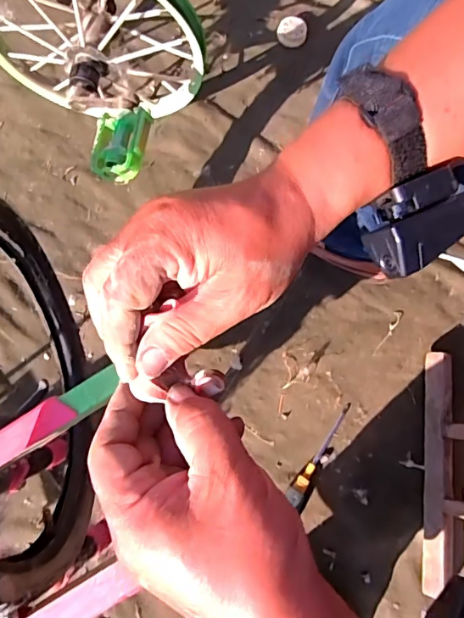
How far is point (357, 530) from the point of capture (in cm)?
70.7

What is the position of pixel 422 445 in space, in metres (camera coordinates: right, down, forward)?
(0.276, 0.197, 0.736)

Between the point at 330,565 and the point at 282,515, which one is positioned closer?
the point at 282,515

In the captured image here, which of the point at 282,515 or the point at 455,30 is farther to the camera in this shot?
the point at 455,30

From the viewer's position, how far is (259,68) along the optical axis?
2.803ft

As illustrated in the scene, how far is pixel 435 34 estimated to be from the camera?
0.819 feet

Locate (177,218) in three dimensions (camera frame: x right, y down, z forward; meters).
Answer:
(-0.027, -0.044, 0.227)

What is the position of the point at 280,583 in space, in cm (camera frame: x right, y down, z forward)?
(1.9, 11.1, 20.5)

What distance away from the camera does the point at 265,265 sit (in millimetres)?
235

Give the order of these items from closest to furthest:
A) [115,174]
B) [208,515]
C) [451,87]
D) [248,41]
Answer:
[208,515] → [451,87] → [115,174] → [248,41]

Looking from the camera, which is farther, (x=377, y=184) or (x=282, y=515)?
(x=377, y=184)

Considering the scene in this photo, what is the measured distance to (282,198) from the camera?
24.1 cm

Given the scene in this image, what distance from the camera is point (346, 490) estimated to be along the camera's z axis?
70.9cm

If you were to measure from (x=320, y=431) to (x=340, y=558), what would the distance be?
16.7 cm

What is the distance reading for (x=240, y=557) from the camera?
0.205 meters

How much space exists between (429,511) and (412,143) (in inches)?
23.43

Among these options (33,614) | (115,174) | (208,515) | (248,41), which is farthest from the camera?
(248,41)

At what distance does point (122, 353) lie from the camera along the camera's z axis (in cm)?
23.7

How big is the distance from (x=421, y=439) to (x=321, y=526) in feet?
0.632

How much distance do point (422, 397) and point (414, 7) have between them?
563mm

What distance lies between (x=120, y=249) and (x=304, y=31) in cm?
78.0

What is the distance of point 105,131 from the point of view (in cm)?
58.5

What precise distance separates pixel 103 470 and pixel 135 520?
29 millimetres
